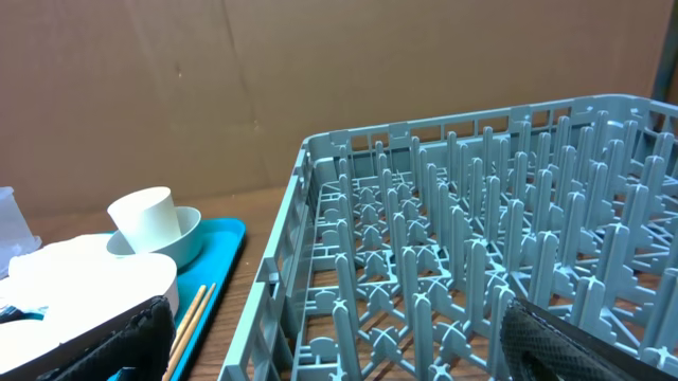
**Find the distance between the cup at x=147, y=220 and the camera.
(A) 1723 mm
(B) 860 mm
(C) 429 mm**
(C) 429 mm

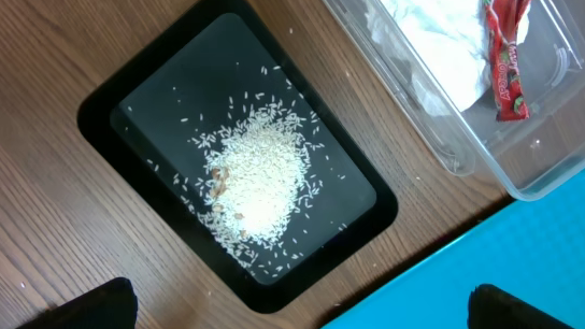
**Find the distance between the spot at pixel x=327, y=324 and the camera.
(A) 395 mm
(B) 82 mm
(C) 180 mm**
(A) 395 mm

